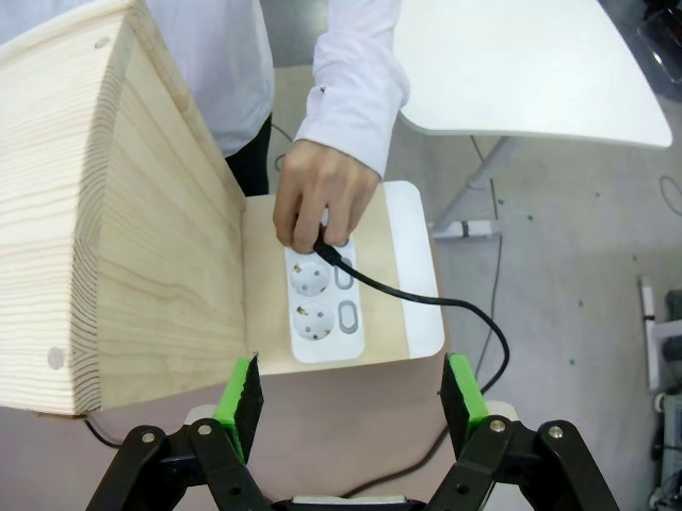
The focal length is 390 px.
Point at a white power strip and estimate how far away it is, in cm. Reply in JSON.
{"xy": [325, 311], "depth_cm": 35.8}
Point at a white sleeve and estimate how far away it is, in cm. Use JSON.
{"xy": [356, 98], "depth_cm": 30.2}
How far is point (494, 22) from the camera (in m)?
0.587
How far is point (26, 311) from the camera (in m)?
0.108
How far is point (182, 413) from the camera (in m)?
0.413
